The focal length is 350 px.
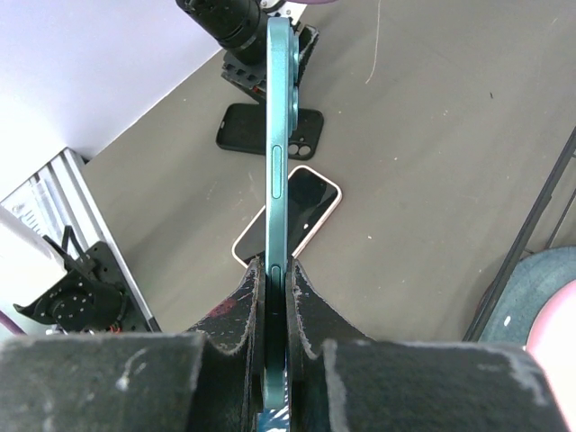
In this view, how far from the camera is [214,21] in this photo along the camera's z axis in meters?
0.344

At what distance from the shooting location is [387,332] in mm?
386

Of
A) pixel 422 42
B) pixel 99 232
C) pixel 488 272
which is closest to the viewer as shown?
pixel 488 272

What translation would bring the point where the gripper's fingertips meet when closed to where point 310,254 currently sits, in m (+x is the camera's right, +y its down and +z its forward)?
(0.031, 0.024, 0.288)

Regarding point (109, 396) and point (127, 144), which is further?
point (127, 144)

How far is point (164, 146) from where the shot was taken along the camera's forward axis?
559 millimetres

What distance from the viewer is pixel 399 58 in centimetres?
48.7

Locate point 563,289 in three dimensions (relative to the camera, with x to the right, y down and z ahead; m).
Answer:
(0.244, 0.062, 0.308)

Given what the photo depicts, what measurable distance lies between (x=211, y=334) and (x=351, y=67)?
50.6 centimetres

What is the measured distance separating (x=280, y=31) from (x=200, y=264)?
0.400 meters

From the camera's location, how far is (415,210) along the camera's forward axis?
41.8cm

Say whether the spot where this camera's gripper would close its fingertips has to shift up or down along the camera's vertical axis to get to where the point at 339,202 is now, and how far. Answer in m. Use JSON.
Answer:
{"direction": "up", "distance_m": 0.040}

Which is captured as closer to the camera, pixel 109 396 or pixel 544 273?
pixel 109 396

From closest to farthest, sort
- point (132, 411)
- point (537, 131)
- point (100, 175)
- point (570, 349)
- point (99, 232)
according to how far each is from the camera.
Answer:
point (132, 411)
point (570, 349)
point (537, 131)
point (99, 232)
point (100, 175)

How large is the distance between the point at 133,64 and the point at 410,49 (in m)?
0.435

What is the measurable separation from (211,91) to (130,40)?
0.143 meters

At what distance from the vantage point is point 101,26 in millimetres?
507

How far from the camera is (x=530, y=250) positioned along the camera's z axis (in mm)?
371

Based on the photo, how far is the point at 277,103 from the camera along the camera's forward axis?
11.3 centimetres

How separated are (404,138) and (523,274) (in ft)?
0.686

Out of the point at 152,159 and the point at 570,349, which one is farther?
the point at 152,159

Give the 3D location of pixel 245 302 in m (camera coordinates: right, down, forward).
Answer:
(-0.012, 0.023, 0.096)

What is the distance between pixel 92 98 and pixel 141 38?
13.0 cm

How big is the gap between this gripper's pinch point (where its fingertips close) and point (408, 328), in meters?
0.286

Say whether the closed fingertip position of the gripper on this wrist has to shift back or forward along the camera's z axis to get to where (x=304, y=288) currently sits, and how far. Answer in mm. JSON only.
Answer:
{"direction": "back", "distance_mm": 40}

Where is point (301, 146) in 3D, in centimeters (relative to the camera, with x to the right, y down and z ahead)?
(1.9, -10.0, 48.6)

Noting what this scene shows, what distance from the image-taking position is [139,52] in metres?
0.566
